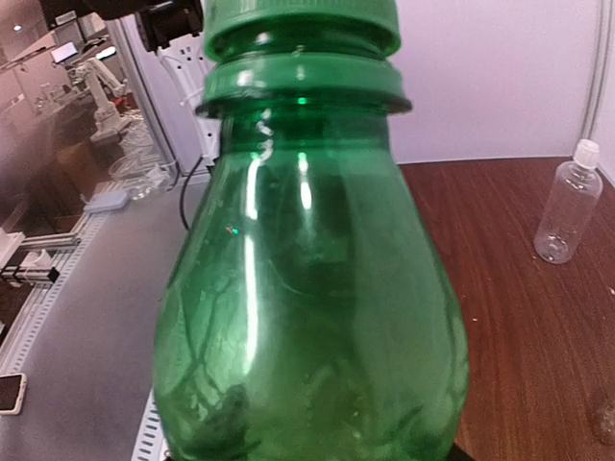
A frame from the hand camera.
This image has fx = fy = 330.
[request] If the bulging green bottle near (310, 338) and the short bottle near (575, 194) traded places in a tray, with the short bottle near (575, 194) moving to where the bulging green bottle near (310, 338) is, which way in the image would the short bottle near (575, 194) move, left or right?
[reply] Left
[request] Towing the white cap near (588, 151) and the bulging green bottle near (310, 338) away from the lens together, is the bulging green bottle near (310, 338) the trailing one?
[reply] Yes
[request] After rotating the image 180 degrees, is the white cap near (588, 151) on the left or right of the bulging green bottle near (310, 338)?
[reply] Left
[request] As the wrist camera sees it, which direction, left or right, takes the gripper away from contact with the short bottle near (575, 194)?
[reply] Left
